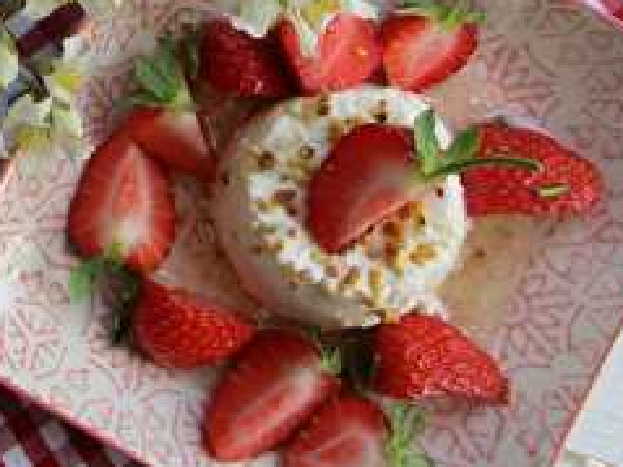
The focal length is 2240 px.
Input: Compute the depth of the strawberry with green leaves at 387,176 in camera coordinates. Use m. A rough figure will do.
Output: 0.58m.
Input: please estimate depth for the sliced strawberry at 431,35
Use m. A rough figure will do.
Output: 0.60m.
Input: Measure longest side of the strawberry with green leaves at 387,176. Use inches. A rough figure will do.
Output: 2in.
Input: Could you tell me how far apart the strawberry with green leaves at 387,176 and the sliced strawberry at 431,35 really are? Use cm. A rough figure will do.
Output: 4cm.
